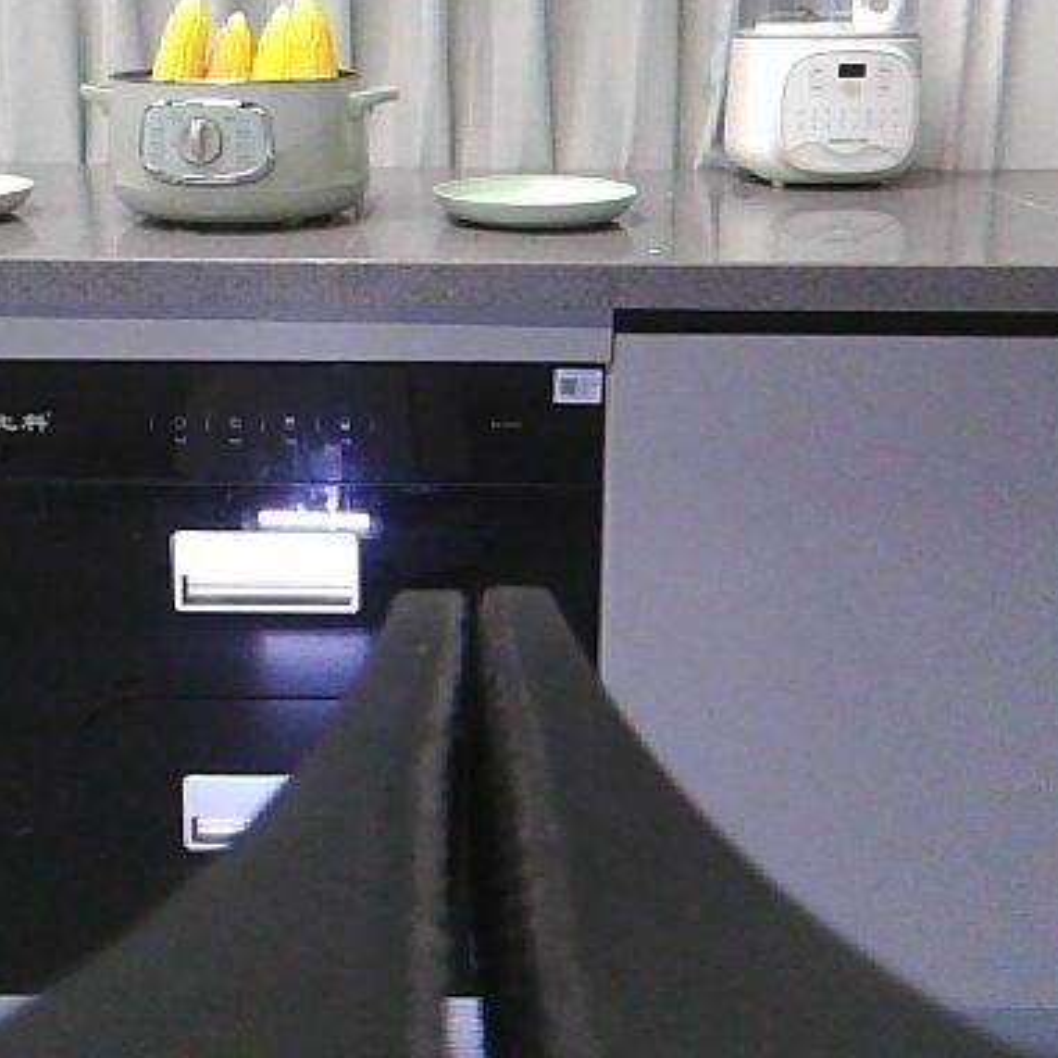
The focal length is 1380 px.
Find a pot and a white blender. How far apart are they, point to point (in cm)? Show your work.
Pot: pixel (209, 154), depth ≈ 119.3 cm
White blender: pixel (826, 45), depth ≈ 148.6 cm
Gap across the image ≈ 62.6 cm
Depth gap = 148.6 - 119.3 = 29.3 cm
Total distance = √(gap across the image² + depth gap²) = √(62.6² + 29.3²) = 69.1 cm
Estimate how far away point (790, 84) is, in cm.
148.8
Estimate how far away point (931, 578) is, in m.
1.18
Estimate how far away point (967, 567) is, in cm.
117.9
